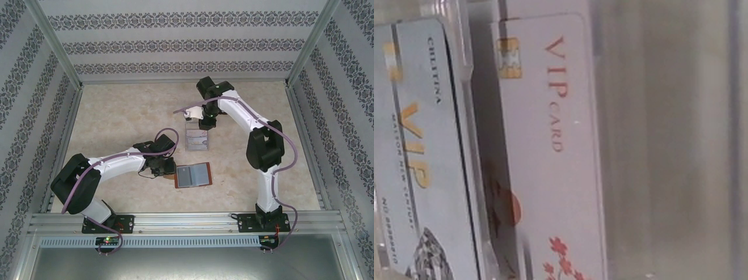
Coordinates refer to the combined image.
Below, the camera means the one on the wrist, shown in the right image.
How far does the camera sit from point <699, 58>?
189 millimetres

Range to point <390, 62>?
155 millimetres

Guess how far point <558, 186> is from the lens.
145 millimetres

